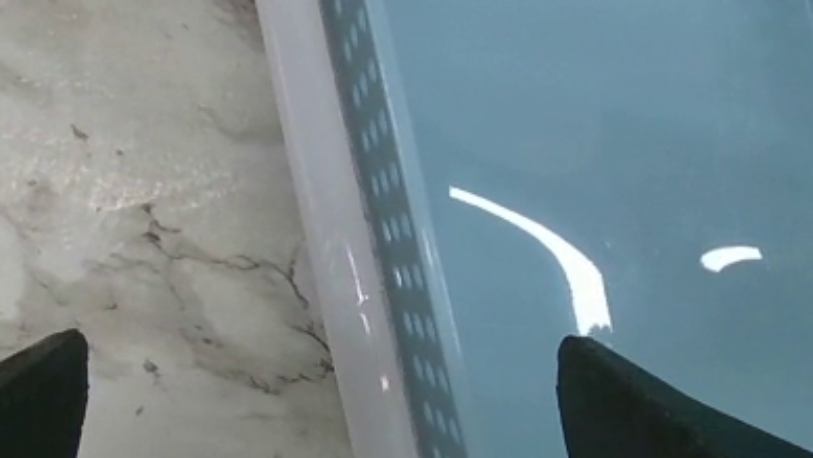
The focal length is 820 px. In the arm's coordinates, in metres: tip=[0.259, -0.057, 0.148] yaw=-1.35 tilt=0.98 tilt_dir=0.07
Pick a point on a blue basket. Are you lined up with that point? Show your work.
Blue basket: pixel (669, 5)
Spot straight below the gripper: (250, 339)
Offset right in the picture ≈ 0.160 m
Offset up in the picture ≈ 0.128 m
Picture right, in the arm's axes = (cos(yaw), sin(yaw)) = (cos(-1.35), sin(-1.35)) = (0.219, -0.976)
Picture up, in the arm's axes = (-sin(yaw), cos(yaw)) = (0.976, 0.219)
Move = offset right * picture right + offset up * picture up = 0.160 * (0.219, -0.976) + 0.128 * (0.976, 0.219) = (0.160, -0.128) m
Target = tip + move = (0.259, -0.057) + (0.160, -0.128) = (0.419, -0.185) m
Length of the move = sqrt(0.160^2 + (-0.128)^2) = 0.205 m
Lined up (within 0.02 m)? 0.205 >= 0.02, so no
